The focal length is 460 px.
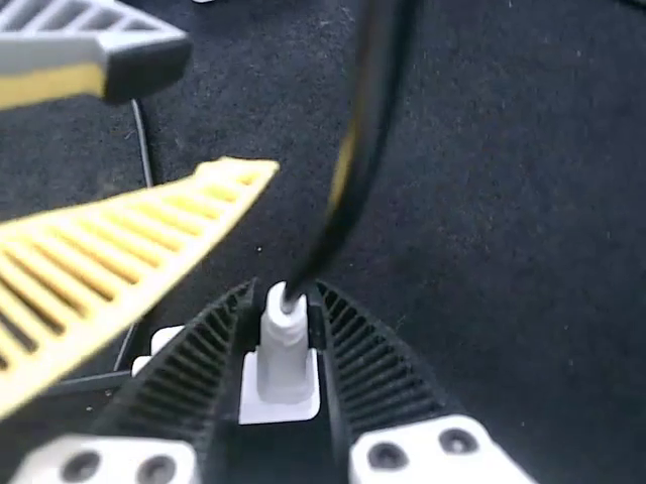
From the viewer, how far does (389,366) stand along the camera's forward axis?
9.1 cm

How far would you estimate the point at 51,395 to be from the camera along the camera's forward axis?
150mm

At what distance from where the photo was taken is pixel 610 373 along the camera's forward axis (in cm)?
14.5

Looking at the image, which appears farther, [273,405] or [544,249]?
[544,249]

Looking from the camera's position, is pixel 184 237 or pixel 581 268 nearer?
pixel 184 237

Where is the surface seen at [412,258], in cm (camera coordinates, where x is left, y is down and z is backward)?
(-3.2, 0.8, -15.4)

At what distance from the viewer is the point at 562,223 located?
15.5 cm

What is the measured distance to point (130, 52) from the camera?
0.076 meters

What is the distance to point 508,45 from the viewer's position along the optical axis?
0.169m

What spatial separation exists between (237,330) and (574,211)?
4.70 inches

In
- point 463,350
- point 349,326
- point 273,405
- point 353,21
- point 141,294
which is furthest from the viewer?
point 353,21

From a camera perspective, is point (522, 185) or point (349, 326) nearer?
point (349, 326)

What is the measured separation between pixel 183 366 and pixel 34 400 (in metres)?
0.092

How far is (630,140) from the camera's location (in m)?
0.160

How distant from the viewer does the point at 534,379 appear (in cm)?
14.5

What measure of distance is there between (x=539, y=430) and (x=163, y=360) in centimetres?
11.7

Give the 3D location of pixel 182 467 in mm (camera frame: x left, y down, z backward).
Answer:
(20, 34, -68)

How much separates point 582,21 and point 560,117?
1.58 inches

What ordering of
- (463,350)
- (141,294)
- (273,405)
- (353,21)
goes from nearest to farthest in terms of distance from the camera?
(141,294), (273,405), (463,350), (353,21)

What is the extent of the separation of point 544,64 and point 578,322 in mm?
92

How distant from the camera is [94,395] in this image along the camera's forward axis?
0.150 meters

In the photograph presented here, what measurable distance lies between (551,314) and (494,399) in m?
0.033

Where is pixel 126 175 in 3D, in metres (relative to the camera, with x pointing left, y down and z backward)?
(0.068, -0.021, -0.165)
